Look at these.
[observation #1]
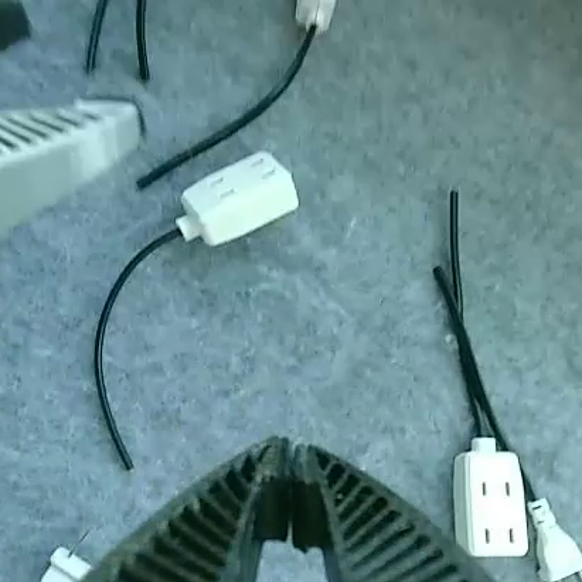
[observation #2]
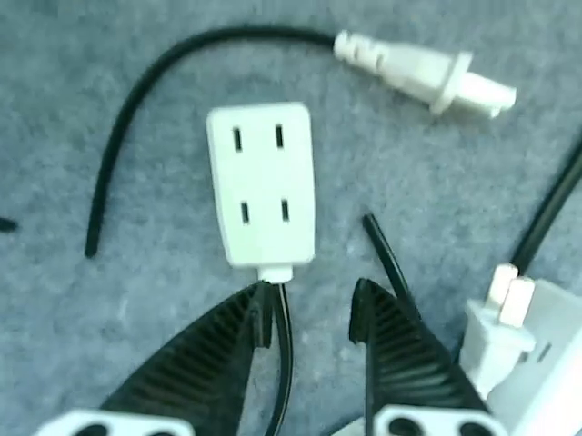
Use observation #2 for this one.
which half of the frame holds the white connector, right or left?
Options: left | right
right
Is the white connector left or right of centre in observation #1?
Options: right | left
left
